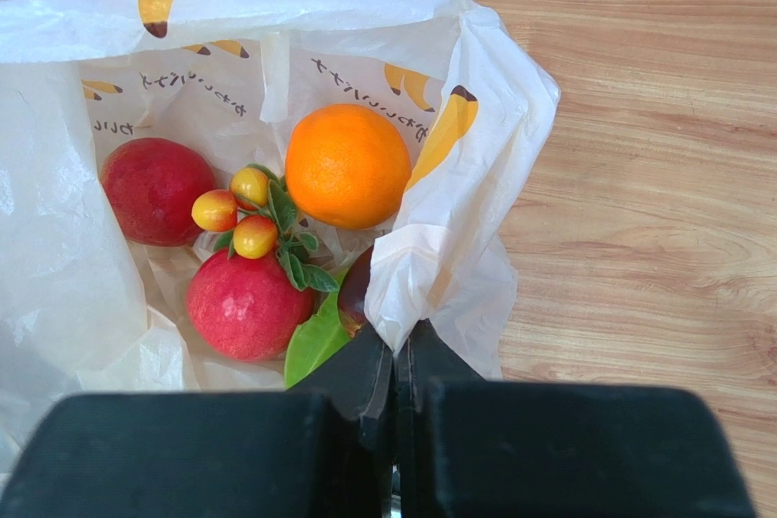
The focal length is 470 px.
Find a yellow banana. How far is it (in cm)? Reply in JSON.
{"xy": [458, 114], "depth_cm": 12.6}
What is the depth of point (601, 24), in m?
0.320
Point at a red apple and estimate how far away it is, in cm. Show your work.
Location: (155, 173)
Edges: (138, 241), (169, 140)
Span in the image = sqrt((169 - 138)^2 + (241 - 140)^2) = 106 px
Real span: about 7.0 cm
Depth = focal length * real span / span in the image = 470 * 7.0 / 106 = 31.0 cm
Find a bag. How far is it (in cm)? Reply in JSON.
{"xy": [68, 83], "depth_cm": 19.9}
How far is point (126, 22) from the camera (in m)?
0.149
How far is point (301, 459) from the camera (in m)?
0.033
